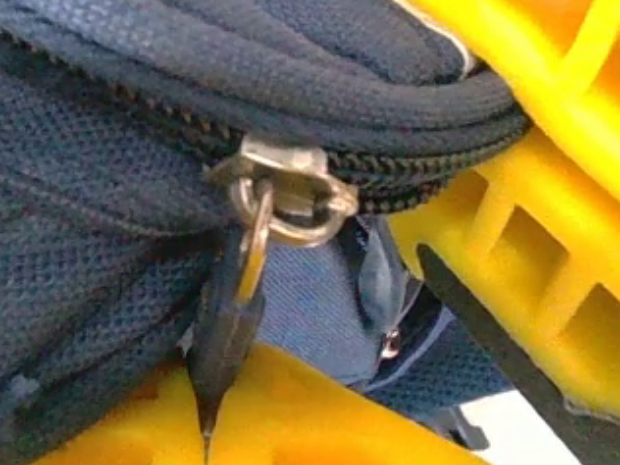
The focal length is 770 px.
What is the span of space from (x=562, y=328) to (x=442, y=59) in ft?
0.099

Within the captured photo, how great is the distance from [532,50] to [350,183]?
2.1 centimetres

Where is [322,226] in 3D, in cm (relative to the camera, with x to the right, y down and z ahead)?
(0.1, -0.1, 6.9)

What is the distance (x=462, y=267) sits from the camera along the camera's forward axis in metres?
0.091

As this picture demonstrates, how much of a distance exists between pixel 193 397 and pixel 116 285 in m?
0.019

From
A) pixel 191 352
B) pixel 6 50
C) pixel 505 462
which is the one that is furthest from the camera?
pixel 505 462

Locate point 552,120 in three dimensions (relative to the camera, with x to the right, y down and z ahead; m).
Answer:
(0.022, -0.010, 0.072)

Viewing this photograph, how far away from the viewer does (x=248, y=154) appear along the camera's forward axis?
0.206ft

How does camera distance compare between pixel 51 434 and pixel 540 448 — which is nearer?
pixel 51 434

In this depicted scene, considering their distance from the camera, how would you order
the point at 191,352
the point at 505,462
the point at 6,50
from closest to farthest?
the point at 6,50
the point at 191,352
the point at 505,462

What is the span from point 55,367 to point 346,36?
0.127 feet

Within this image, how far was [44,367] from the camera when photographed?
62mm

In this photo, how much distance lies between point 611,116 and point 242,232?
0.033 meters

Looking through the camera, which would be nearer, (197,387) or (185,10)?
(185,10)

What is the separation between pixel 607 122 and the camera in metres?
0.069

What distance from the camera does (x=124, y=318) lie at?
6.6 cm

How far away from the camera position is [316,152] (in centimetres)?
6.5

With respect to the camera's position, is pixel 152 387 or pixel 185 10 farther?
pixel 152 387

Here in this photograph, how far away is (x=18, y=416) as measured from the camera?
0.200 feet

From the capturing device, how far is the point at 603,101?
69 mm

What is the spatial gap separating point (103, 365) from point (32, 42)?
0.094ft

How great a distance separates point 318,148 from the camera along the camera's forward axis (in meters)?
0.065

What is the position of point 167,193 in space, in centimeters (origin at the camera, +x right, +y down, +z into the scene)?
(-1.2, -0.3, 6.3)
